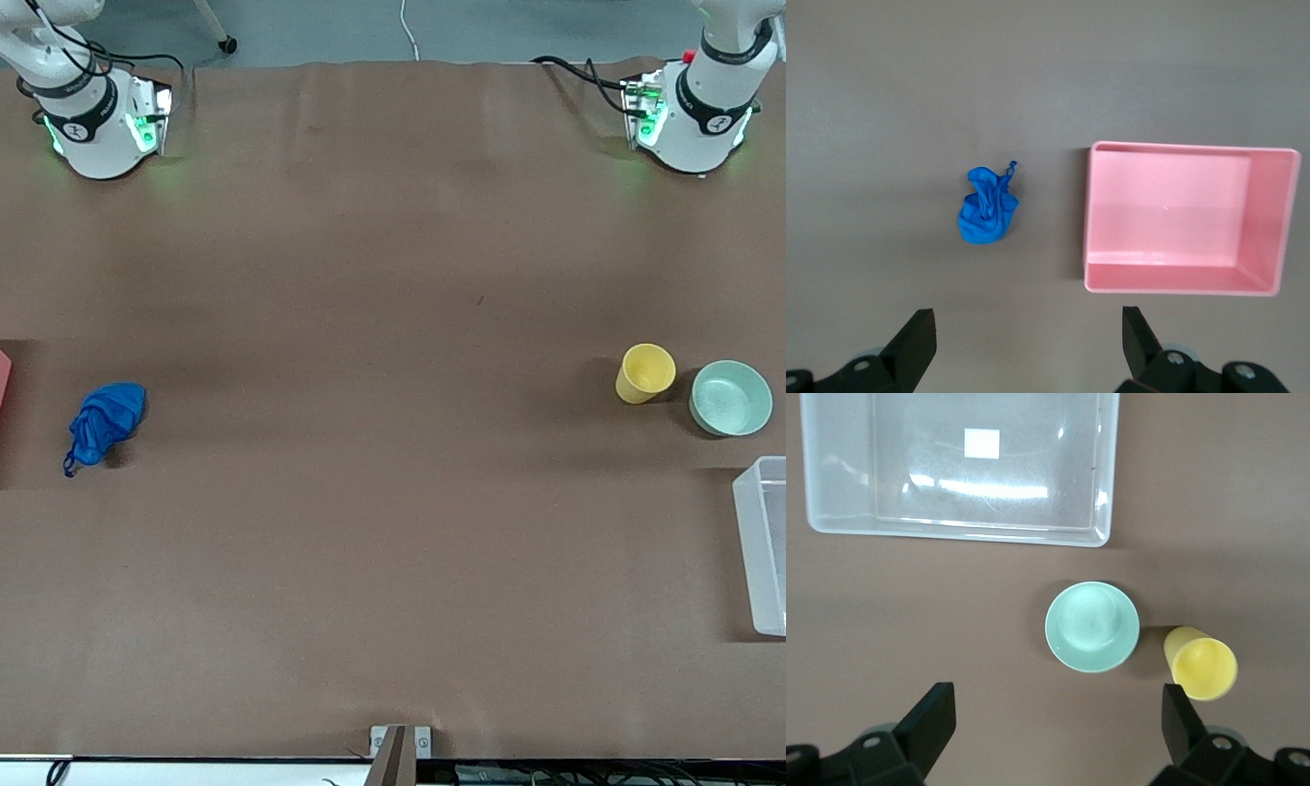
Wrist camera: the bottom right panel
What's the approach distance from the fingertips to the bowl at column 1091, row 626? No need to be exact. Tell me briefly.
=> Approx. 327mm.
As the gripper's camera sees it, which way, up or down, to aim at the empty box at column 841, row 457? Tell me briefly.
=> Up from the camera's view.
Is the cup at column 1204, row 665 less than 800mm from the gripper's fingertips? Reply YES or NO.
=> YES
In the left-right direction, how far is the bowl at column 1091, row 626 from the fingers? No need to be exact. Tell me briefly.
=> Probably 25mm right.
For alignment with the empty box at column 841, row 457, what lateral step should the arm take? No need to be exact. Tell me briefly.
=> 269mm left or so.
